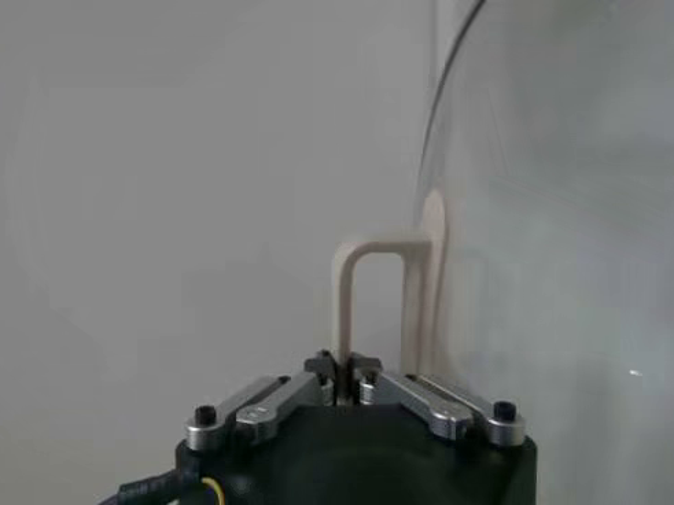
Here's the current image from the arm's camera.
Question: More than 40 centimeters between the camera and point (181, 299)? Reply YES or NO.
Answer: YES

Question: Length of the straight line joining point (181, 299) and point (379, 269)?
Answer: 28 centimeters

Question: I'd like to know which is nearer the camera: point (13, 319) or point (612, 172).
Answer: point (612, 172)

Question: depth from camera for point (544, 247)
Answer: 30 centimeters

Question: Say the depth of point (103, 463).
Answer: 67 centimeters

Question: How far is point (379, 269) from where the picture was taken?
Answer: 62 centimeters

